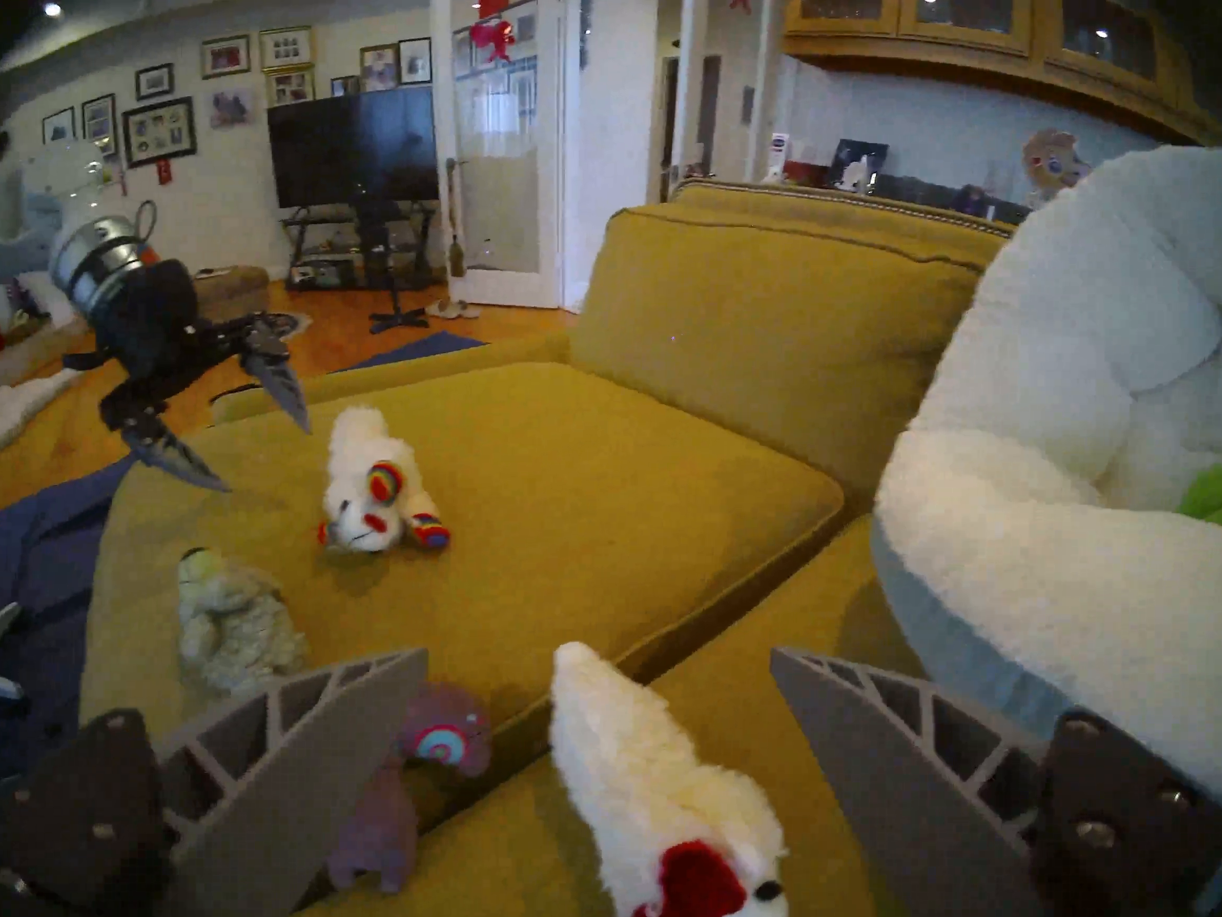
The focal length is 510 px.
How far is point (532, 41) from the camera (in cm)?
260.9
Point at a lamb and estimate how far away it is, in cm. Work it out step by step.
Pixel: (650, 773)
Edges: (586, 825), (736, 770)
Span in the image = √((736 − 586)² + (825 − 770)²) = 160 px
True span ≈ 7.2 cm
Distance = focal length × true span / span in the image = 510 × 7.2 / 160 = 22.9 cm
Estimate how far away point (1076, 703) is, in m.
0.145
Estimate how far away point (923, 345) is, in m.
0.505
